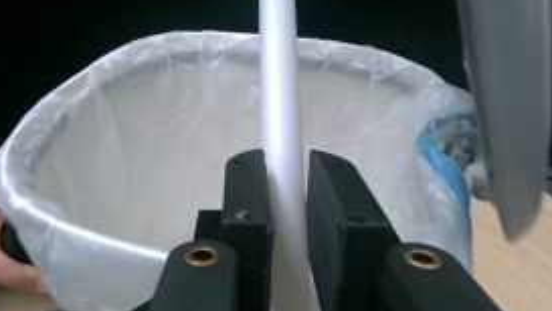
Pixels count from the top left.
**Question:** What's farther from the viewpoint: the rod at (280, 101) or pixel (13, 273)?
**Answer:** pixel (13, 273)

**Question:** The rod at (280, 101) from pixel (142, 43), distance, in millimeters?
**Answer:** 189 millimeters

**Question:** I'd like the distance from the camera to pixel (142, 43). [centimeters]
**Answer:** 27.4 centimeters

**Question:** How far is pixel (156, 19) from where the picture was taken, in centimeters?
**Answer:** 89.5 centimeters

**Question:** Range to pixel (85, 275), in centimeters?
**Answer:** 15.5 centimeters

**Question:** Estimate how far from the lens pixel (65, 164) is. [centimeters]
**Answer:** 22.5 centimeters

